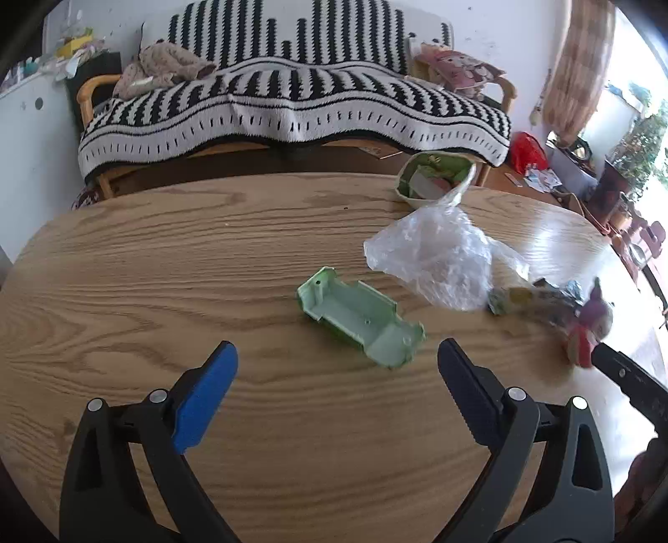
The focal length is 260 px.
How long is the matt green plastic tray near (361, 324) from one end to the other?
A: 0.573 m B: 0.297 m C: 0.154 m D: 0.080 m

D

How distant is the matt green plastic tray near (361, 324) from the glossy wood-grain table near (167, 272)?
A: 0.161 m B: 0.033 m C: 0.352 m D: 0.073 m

A

